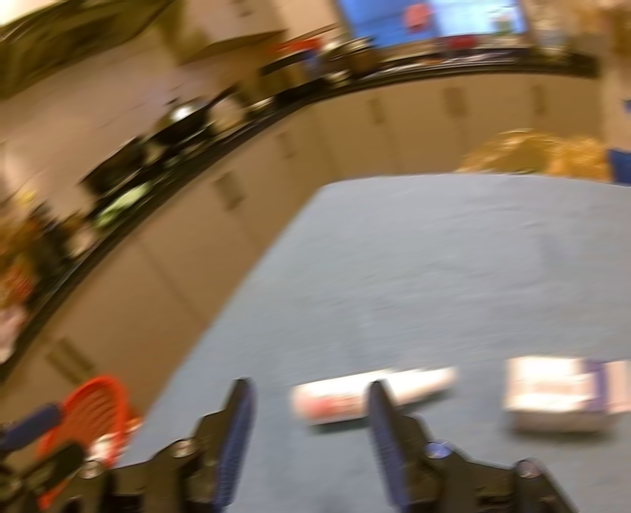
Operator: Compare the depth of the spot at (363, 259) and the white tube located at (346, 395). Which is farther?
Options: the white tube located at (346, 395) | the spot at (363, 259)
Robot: the spot at (363, 259)
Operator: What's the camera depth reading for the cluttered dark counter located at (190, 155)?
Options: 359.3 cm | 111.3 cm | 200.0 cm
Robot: 111.3 cm
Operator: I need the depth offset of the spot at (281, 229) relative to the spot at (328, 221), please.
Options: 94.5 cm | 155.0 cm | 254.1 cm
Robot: 94.5 cm
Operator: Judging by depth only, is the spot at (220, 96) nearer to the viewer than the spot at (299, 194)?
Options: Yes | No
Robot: Yes
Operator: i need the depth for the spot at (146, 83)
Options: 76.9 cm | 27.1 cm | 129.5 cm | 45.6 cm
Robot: 129.5 cm
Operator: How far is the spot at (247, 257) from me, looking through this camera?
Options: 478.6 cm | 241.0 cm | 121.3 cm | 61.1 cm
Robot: 121.3 cm
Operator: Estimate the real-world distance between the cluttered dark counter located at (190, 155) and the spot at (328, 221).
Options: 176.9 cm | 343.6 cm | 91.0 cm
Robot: 91.0 cm
